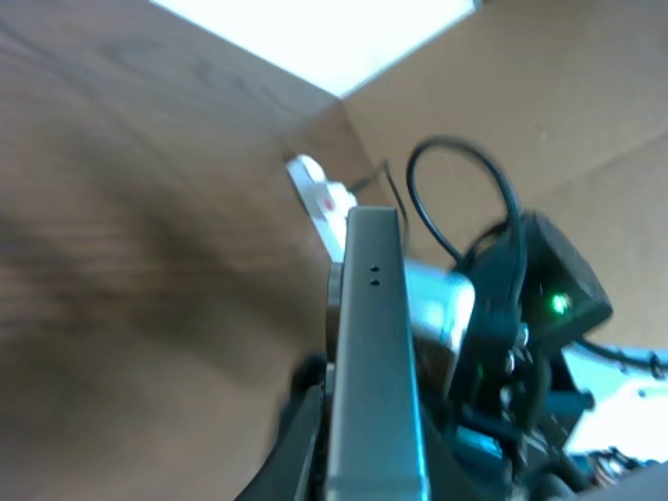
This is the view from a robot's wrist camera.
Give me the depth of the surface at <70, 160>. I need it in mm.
361 mm
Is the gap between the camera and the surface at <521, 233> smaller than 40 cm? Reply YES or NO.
YES
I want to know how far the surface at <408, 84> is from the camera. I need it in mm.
1037 mm
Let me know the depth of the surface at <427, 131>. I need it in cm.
102.5 cm
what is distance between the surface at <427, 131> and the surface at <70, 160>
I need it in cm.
81.1 cm
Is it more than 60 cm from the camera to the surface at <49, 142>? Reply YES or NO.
NO
